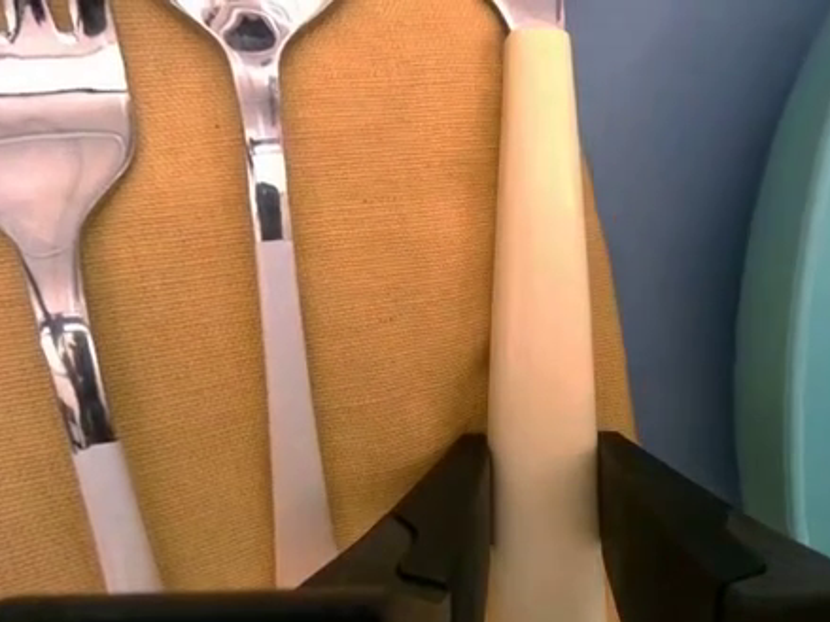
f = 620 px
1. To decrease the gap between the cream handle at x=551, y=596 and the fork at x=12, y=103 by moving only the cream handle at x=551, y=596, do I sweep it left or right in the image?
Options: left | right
left
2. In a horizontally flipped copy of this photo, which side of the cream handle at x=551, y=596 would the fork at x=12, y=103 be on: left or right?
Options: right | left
right
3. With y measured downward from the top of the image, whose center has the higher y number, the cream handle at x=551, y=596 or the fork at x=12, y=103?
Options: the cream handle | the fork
the cream handle
